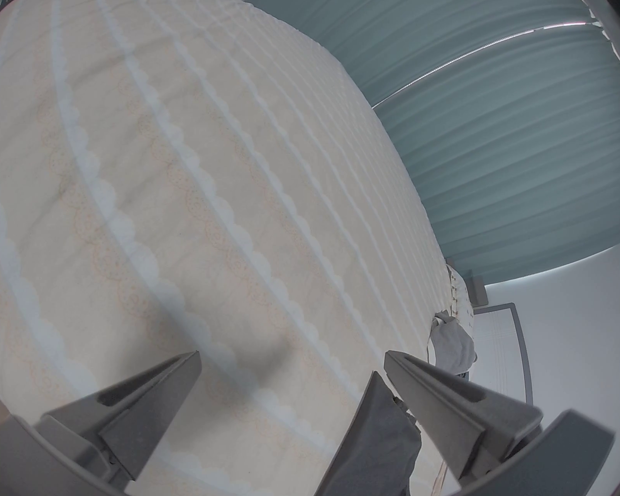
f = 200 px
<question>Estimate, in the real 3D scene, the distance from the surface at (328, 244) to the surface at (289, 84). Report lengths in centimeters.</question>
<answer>about 32.6 centimeters</answer>
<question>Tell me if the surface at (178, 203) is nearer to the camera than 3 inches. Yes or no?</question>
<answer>no</answer>
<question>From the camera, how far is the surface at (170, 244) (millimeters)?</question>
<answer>about 118 millimeters</answer>
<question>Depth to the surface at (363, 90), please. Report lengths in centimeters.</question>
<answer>about 122.7 centimeters</answer>
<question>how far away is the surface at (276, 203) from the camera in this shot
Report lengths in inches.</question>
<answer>about 8.2 inches</answer>
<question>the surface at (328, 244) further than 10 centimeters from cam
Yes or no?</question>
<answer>yes</answer>
